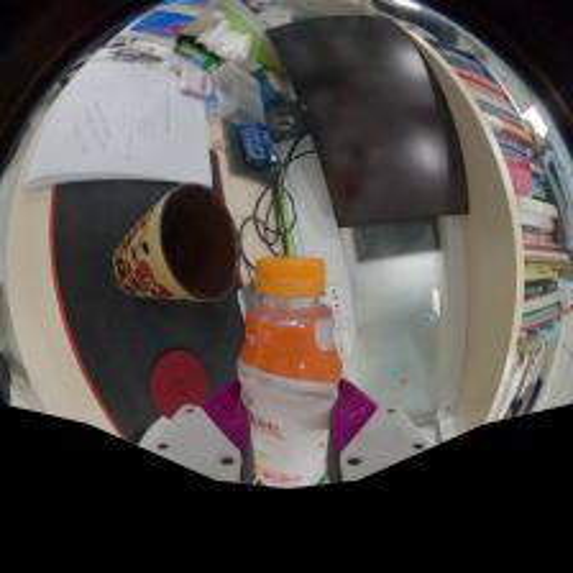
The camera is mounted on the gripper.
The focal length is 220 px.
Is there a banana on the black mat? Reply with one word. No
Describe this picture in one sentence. A gripper with purple fingers holds a bottle over a cluttered desk with a patterned cup, a red disc, papers, cables and a dark screen, with a row of books off to the right.
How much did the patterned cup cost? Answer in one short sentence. I can't tell the cup's price from the photo.
170 mm: is the orange cap near (290, 277) farther than that from the camera? Return a boolean. false
